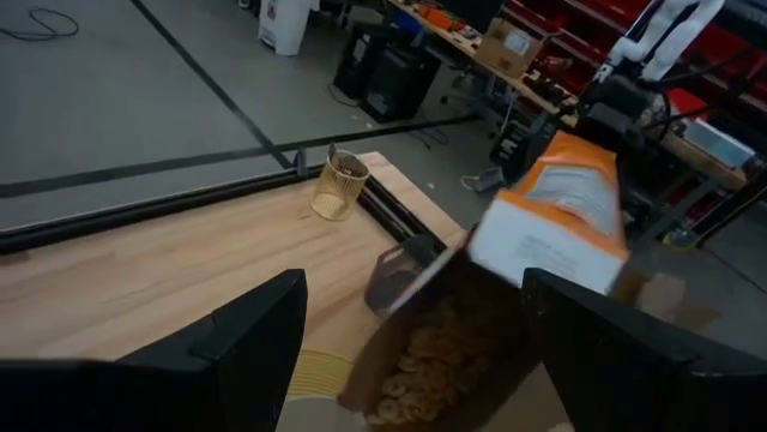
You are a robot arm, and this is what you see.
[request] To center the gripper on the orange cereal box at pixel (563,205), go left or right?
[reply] Right, judging by the image.
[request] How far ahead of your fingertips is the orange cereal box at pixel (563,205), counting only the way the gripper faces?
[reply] I'd say 87 mm.
